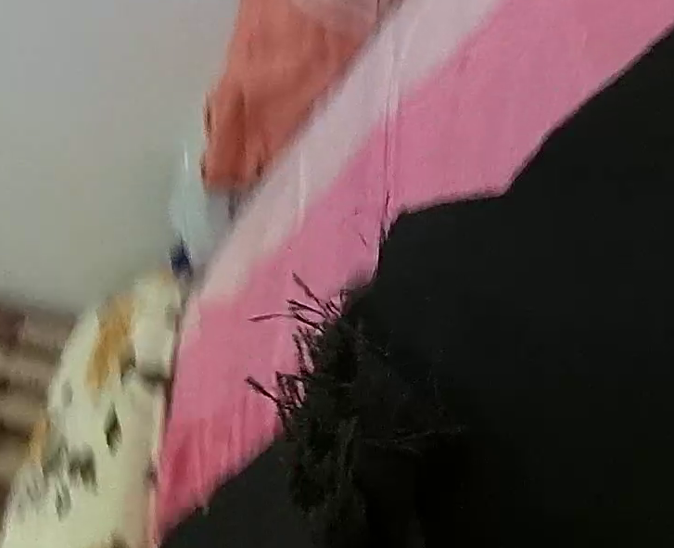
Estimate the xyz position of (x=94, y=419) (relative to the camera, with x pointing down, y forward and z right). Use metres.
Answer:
(0.202, 0.773, -0.362)

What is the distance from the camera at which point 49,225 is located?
0.978 meters

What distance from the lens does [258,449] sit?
0.335 metres

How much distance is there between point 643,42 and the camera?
0.194 meters

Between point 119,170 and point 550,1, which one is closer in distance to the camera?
point 550,1

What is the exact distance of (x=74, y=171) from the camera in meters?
0.866

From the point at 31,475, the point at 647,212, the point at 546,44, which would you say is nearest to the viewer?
the point at 647,212

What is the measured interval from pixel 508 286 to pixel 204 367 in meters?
0.485

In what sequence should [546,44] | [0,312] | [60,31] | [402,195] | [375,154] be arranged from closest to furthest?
[546,44]
[402,195]
[375,154]
[60,31]
[0,312]

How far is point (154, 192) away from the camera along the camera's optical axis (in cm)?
91.8

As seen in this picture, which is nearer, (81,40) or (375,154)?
(375,154)

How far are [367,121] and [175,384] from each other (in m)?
0.471

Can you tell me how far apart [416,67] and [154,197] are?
2.141 feet

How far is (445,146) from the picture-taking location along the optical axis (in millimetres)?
315

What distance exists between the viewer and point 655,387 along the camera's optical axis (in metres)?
0.139

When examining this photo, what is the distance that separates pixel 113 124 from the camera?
2.603 feet

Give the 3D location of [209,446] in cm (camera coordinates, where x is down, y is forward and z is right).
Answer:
(17.6, 56.6, -13.5)

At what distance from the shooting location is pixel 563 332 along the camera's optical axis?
178mm

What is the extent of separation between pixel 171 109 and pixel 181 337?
329 mm

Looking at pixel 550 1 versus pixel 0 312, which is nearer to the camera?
pixel 550 1

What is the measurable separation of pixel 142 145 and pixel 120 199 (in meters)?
0.141

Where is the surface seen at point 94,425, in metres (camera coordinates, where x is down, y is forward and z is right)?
(0.209, 0.768, -0.360)

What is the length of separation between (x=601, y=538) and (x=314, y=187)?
15.82 inches
